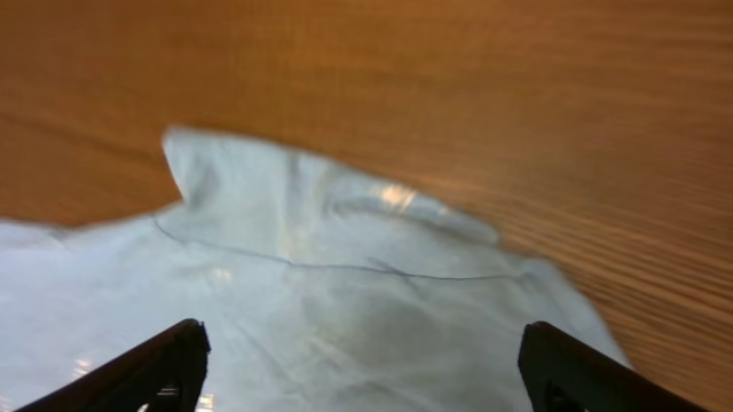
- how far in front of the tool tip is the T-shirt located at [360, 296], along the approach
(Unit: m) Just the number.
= 0.094
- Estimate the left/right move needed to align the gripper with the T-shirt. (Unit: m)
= left 0.002
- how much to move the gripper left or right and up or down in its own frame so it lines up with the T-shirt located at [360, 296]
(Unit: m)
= left 0.002; down 0.061
